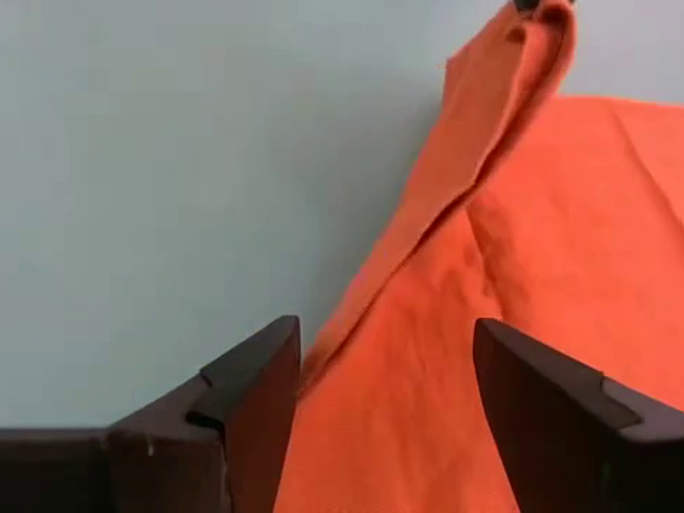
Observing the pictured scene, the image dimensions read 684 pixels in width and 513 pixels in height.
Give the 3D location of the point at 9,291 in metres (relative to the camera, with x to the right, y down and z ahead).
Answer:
(-0.120, 0.013, 0.163)

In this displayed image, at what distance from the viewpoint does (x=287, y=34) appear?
27.3cm

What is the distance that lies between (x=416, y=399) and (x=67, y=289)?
0.136m

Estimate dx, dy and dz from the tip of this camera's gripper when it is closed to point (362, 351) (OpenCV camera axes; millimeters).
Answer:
(-3, 18, 70)

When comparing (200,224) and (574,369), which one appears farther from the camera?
(200,224)

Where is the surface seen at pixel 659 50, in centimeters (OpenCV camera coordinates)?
(24.3, -15.8, 34.9)

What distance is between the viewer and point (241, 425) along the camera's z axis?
6.6 cm

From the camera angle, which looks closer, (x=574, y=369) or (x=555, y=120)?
(x=574, y=369)

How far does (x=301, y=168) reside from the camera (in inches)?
8.78

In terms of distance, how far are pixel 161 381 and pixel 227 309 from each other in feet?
0.114

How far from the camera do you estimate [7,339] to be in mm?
155

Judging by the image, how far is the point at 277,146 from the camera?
0.746 ft

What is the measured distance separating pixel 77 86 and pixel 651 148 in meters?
0.320

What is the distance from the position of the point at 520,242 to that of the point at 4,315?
21.3cm

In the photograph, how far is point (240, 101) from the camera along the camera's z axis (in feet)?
0.782

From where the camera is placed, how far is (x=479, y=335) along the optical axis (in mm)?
101

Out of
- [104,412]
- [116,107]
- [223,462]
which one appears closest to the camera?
[223,462]

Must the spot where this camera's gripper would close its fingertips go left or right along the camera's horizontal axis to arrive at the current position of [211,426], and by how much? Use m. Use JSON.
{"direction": "left", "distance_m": 0.027}

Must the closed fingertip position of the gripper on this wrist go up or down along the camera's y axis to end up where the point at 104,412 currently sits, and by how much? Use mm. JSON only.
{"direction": "down", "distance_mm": 32}

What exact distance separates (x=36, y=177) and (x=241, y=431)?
17.7 cm

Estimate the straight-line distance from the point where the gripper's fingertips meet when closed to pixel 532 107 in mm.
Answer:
83

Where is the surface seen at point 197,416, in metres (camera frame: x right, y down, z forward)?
(-0.019, 0.021, 0.061)

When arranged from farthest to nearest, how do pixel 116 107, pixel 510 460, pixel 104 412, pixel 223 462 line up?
1. pixel 116 107
2. pixel 104 412
3. pixel 510 460
4. pixel 223 462

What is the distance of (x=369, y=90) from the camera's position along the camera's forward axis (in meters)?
0.264

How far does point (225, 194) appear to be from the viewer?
0.676 feet

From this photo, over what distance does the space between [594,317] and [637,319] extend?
0.023 meters

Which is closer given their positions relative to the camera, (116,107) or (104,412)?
(104,412)
